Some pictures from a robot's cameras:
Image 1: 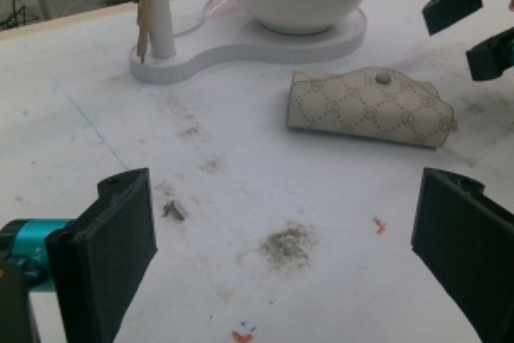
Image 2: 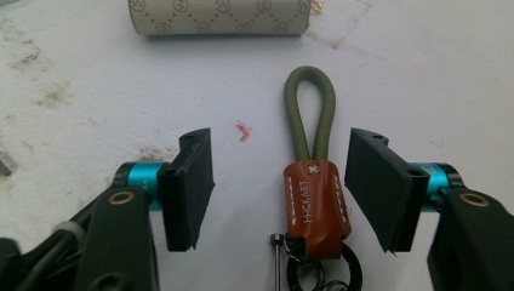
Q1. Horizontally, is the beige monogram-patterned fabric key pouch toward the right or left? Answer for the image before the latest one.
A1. Right.

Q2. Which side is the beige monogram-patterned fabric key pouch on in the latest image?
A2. Left.

